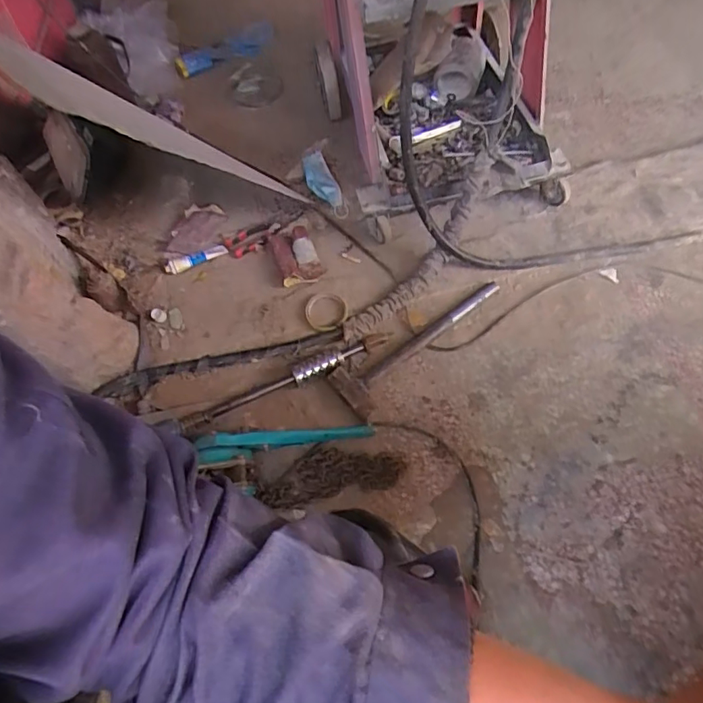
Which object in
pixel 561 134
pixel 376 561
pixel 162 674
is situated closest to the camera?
pixel 162 674

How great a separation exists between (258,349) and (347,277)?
26.4 cm

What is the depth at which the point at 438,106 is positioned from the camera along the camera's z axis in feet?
4.04

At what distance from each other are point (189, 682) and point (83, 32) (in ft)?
5.70

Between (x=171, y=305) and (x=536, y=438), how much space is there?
2.657ft

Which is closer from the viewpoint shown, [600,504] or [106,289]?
[600,504]

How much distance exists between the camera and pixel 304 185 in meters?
1.32

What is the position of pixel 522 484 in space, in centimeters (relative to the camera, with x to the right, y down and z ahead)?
(29.7, 23.0, 90.6)

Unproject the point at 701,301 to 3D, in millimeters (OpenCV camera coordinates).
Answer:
(694, -100, 1034)

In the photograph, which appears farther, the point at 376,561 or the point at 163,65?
the point at 163,65

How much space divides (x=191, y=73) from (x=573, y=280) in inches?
53.95

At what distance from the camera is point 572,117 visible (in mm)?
1336

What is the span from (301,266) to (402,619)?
93.9 centimetres

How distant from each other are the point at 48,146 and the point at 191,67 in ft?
1.97

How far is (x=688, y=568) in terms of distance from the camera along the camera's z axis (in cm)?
81.9

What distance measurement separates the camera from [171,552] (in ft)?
0.77

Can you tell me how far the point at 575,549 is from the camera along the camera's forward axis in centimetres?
84.1

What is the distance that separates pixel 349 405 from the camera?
95.9 centimetres

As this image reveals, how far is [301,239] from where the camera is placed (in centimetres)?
114.7

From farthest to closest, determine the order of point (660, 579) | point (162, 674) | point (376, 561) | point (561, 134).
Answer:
point (561, 134) > point (660, 579) > point (376, 561) > point (162, 674)

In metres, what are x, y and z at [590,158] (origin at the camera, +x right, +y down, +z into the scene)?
(0.548, -0.443, 1.196)

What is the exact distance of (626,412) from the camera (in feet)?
3.12
